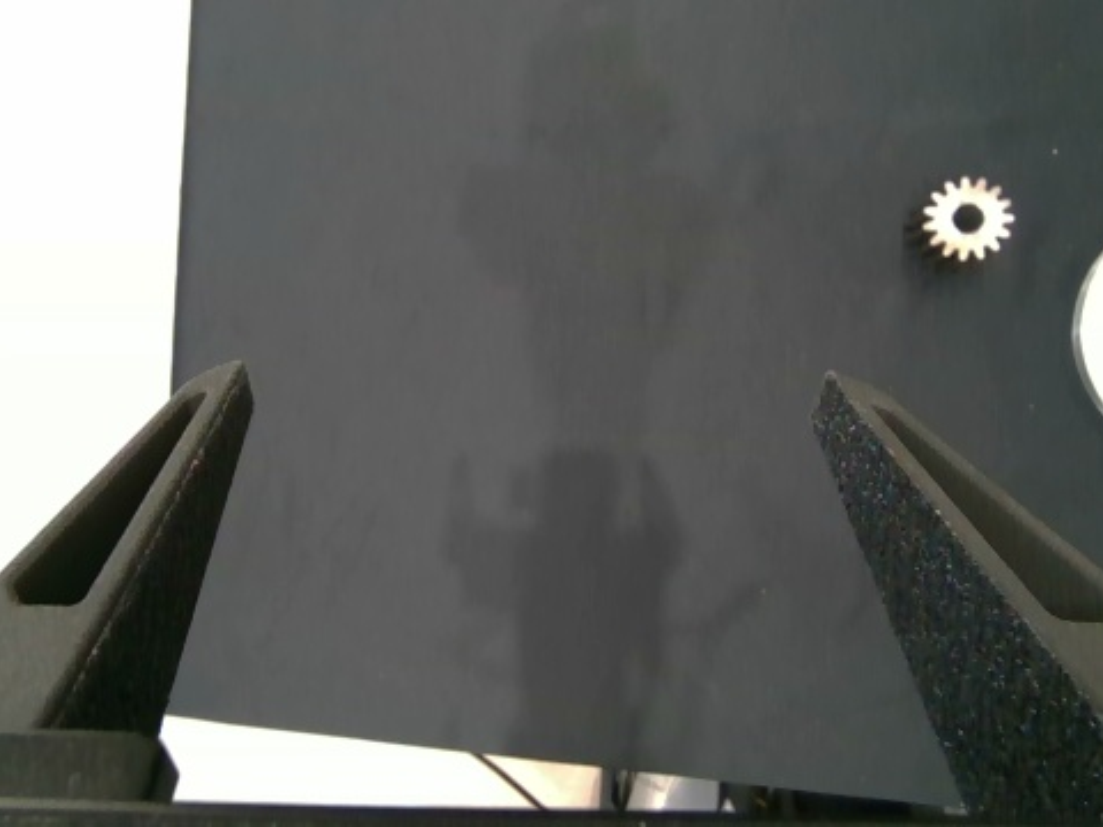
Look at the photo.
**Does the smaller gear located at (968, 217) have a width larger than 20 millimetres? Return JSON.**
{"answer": true}

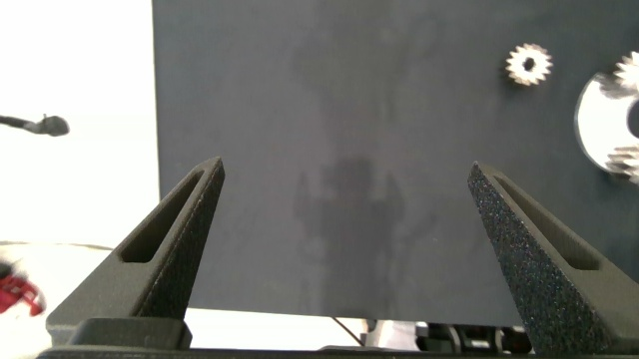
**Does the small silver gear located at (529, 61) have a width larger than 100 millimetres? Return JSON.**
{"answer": false}

